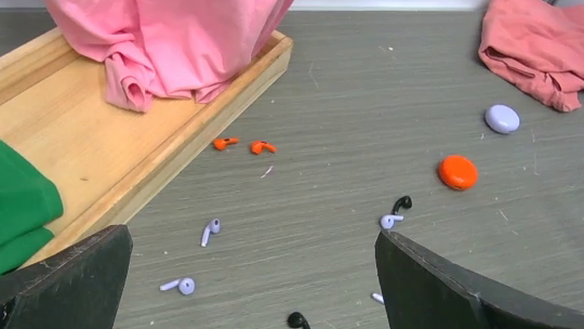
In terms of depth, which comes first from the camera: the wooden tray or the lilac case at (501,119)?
The wooden tray.

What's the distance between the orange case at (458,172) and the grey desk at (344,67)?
Roughly 0.24 m.

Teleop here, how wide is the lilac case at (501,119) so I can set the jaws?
Roughly 0.05 m.

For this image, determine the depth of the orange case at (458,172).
Roughly 0.55 m.

